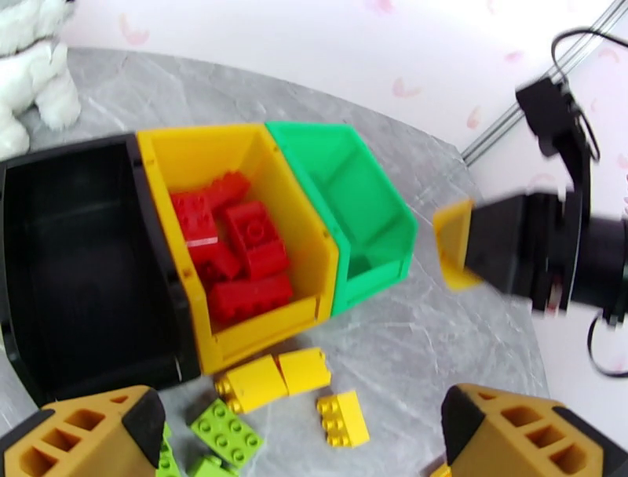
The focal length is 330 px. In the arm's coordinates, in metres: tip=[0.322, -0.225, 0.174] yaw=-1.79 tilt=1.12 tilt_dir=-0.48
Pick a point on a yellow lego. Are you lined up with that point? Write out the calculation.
Yellow lego: at (343, 420)
Going straight down, the gripper lands at: (206, 417)
Offset right in the image ≈ 0.108 m
Offset up in the image ≈ 0.003 m
Image right, in the arm's axes = (cos(yaw), sin(yaw)) = (cos(-1.79), sin(-1.79)) = (-0.217, -0.976)
Image up, in the arm's axes = (-sin(yaw), cos(yaw)) = (0.976, -0.217)
Move = offset right × image right + offset up × image up = 0.108 × (-0.217, -0.976) + 0.003 × (0.976, -0.217) = (-0.021, -0.106) m
Goal = tip + move = (0.322, -0.225) + (-0.021, -0.106) = (0.301, -0.331) m
Length of the move = √((-0.021)² + (-0.106)²) = 0.108 m
Lined up (within 0.02 m)? 0.108 ≥ 0.02, so no
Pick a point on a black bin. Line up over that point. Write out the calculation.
Black bin: at (96, 320)
Going straight down, the gripper lands at: (206, 417)
Offset right in the image ≈ -0.092 m
Offset up in the image ≈ 0.057 m
Image right, in the arm's axes = (cos(yaw), sin(yaw)) = (cos(-1.79), sin(-1.79)) = (-0.217, -0.976)
Image up, in the arm's axes = (-sin(yaw), cos(yaw)) = (0.976, -0.217)
Move = offset right × image right + offset up × image up = -0.092 × (-0.217, -0.976) + 0.057 × (0.976, -0.217) = (0.076, 0.077) m
Goal = tip + move = (0.322, -0.225) + (0.076, 0.077) = (0.398, -0.148) m
Length of the move = √(0.076² + 0.077²) = 0.108 m
Lined up already (within 0.02 m)? 0.108 ≥ 0.02, so no
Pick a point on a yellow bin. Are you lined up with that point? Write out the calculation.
Yellow bin: at (184, 158)
Going straight down, the gripper lands at: (206, 417)
Offset right in the image ≈ -0.055 m
Offset up in the image ≈ 0.196 m
Image right, in the arm's axes = (cos(yaw), sin(yaw)) = (cos(-1.79), sin(-1.79)) = (-0.217, -0.976)
Image up, in the arm's axes = (-sin(yaw), cos(yaw)) = (0.976, -0.217)
Move = offset right × image right + offset up × image up = -0.055 × (-0.217, -0.976) + 0.196 × (0.976, -0.217) = (0.203, 0.011) m
Goal = tip + move = (0.322, -0.225) + (0.203, 0.011) = (0.525, -0.214) m
Length of the move = √(0.203² + 0.011²) = 0.203 m
Lined up (within 0.02 m)? 0.203 ≥ 0.02, so no
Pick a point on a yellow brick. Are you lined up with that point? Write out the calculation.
Yellow brick: at (304, 368)
Going straight down, the gripper lands at: (206, 417)
Offset right in the image ≈ 0.071 m
Offset up in the image ≈ 0.045 m
Image right, in the arm's axes = (cos(yaw), sin(yaw)) = (cos(-1.79), sin(-1.79)) = (-0.217, -0.976)
Image up, in the arm's axes = (-sin(yaw), cos(yaw)) = (0.976, -0.217)
Move = offset right × image right + offset up × image up = 0.071 × (-0.217, -0.976) + 0.045 × (0.976, -0.217) = (0.029, -0.079) m
Goal = tip + move = (0.322, -0.225) + (0.029, -0.079) = (0.351, -0.304) m
Length of the move = √(0.029² + (-0.079)²) = 0.084 m
Lined up (within 0.02 m)? 0.084 ≥ 0.02, so no
